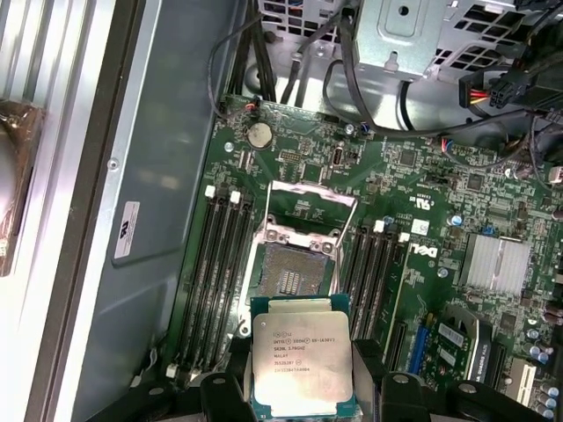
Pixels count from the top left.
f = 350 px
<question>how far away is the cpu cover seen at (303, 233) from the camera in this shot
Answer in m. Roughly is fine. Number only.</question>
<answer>0.28</answer>
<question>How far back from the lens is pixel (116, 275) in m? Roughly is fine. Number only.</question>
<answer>0.18</answer>
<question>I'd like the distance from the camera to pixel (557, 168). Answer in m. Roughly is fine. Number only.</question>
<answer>0.28</answer>
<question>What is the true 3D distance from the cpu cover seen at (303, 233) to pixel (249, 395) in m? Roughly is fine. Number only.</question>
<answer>0.16</answer>
